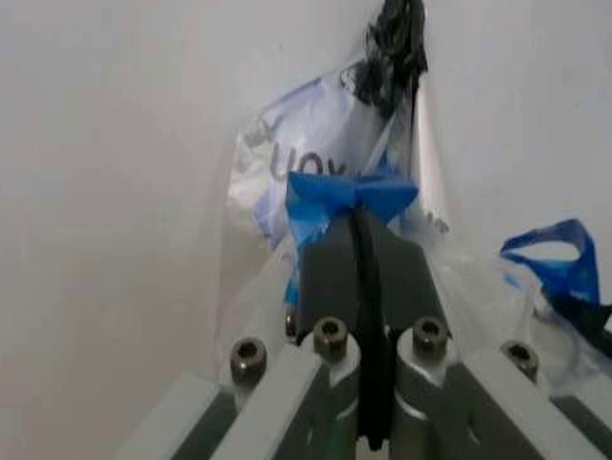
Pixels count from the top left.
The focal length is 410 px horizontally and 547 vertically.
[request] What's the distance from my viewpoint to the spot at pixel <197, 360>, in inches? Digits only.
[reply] 20.4
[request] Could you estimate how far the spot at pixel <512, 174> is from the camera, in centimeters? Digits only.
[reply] 55.2
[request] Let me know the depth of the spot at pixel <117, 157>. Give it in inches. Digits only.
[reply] 17.0
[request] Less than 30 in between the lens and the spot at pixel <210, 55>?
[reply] Yes.
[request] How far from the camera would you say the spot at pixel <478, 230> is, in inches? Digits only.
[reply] 22.2
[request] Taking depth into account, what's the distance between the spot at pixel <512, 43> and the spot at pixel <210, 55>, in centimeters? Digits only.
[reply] 36.6
